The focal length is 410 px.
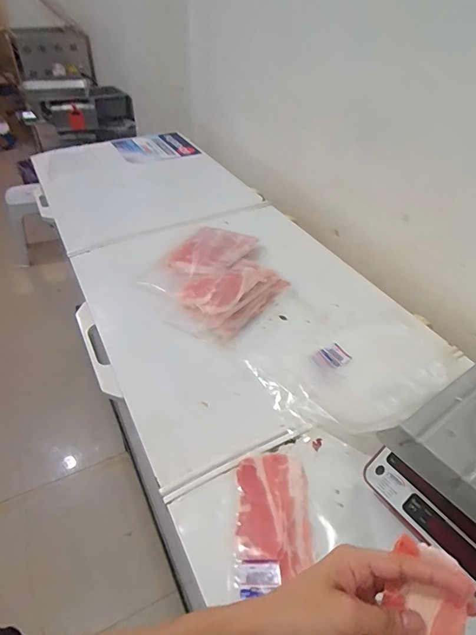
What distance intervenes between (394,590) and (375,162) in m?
1.027

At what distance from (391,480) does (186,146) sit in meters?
1.538

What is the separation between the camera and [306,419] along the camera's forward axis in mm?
729

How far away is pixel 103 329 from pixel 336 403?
21.02 inches

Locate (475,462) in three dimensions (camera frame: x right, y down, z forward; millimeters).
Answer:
(323, 197, 559)

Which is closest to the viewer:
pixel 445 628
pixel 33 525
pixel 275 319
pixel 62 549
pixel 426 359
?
pixel 445 628

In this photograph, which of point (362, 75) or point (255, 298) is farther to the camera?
point (362, 75)

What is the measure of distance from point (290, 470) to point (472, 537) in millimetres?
254

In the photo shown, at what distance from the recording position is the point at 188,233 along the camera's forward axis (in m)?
1.164

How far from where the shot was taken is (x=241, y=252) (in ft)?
3.489

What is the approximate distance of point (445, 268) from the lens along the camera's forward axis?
3.129 feet

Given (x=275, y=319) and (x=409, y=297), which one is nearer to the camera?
(x=275, y=319)

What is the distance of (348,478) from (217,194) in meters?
1.500

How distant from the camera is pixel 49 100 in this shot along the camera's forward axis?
2.333m

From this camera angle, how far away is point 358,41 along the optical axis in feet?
4.069

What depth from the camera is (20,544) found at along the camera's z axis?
5.334ft

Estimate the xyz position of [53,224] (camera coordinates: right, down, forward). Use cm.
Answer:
(-61.0, -31.0, 136.0)

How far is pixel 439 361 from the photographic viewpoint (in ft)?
2.737

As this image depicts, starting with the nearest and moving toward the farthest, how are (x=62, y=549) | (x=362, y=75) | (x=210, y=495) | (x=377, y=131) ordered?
(x=210, y=495) < (x=377, y=131) < (x=362, y=75) < (x=62, y=549)

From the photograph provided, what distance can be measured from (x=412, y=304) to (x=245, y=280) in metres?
0.437

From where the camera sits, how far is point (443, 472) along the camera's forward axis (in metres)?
0.534

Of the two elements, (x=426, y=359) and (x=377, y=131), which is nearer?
(x=426, y=359)

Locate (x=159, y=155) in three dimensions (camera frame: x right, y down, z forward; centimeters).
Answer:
(-31.6, -65.5, 166.2)
